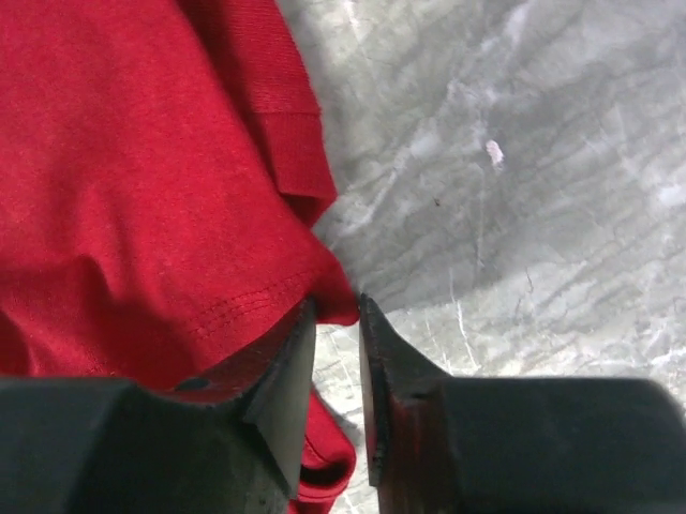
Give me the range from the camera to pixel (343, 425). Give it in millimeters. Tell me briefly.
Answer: Relative to the camera, pixel (343, 425) sits at a depth of 189 mm.
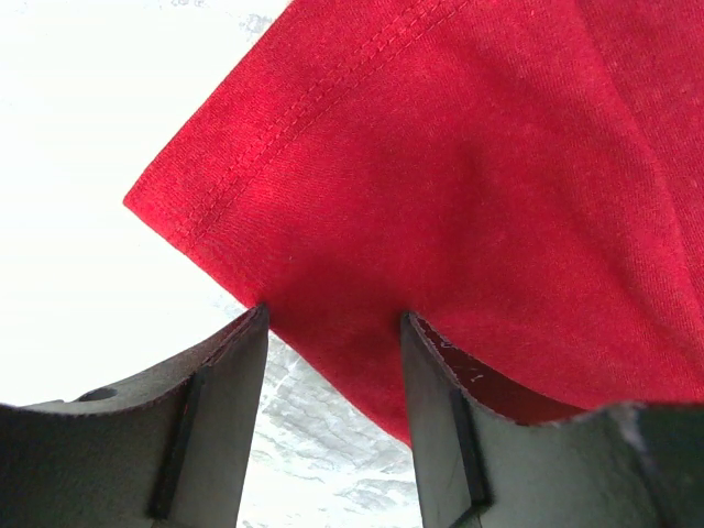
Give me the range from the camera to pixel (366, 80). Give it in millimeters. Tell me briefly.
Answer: Relative to the camera, pixel (366, 80) sits at a depth of 121 mm.
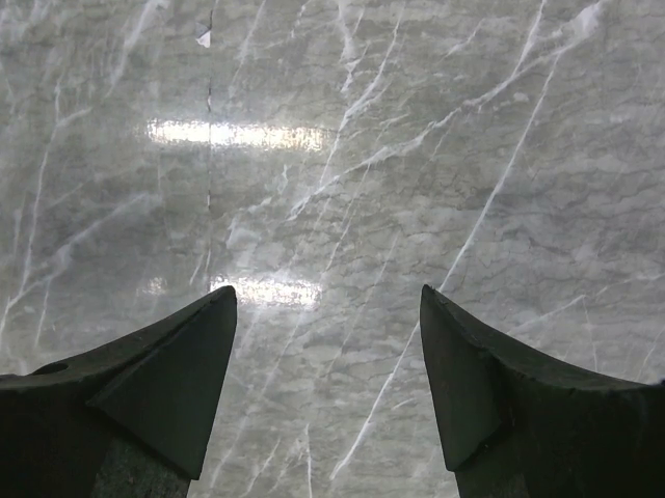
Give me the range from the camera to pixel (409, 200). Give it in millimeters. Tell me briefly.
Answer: Relative to the camera, pixel (409, 200) sits at a depth of 266 mm.
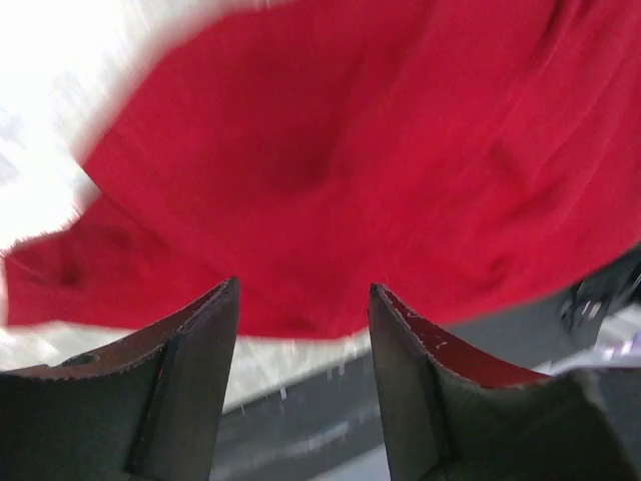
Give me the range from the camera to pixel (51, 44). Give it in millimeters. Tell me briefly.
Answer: Relative to the camera, pixel (51, 44) sits at a depth of 176 mm.
